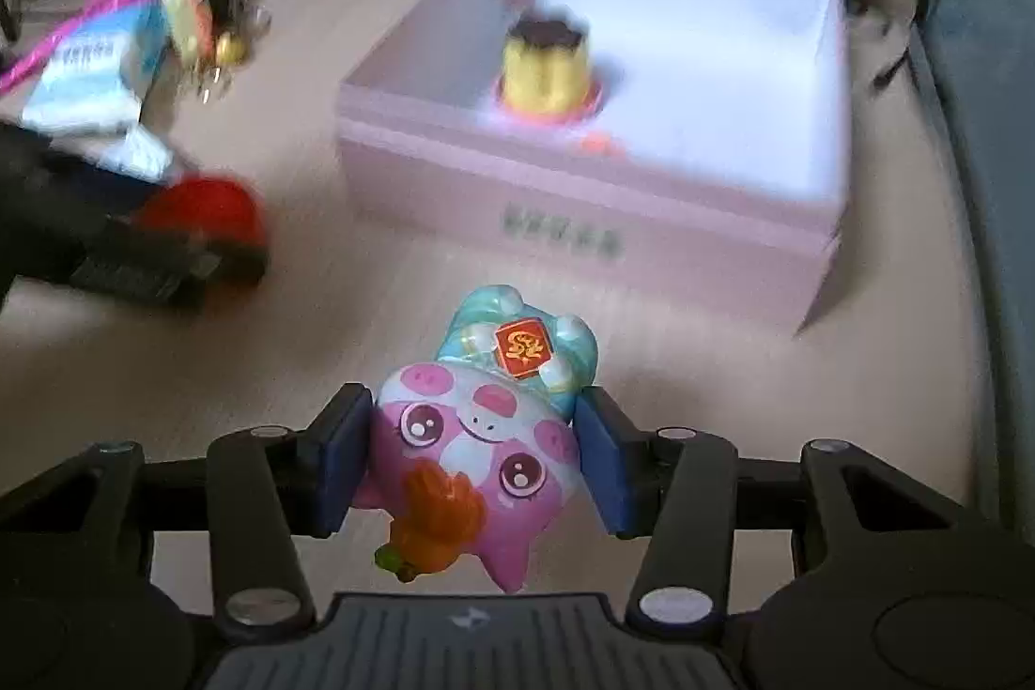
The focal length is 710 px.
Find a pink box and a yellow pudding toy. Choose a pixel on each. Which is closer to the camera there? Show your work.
Pink box: at (583, 202), depth ≈ 22.7 cm
Yellow pudding toy: at (546, 61), depth ≈ 30.6 cm
Depths: 22.7 < 30.6
Answer: pink box
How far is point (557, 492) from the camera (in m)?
0.116
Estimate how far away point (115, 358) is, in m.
0.238
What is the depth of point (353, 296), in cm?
24.8
